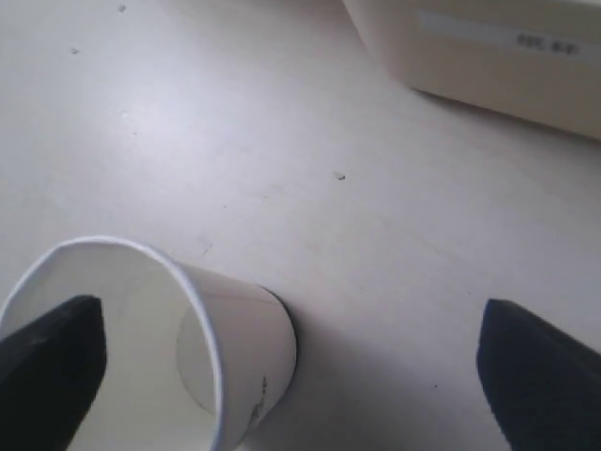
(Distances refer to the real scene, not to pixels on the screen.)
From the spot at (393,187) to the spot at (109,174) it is 14.2 centimeters.
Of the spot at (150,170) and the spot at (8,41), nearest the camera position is the spot at (150,170).
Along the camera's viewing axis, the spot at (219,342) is 11.1 centimeters out.
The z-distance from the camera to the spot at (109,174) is 23.7 centimeters.
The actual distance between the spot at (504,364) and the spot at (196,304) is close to 7.2 centimeters.
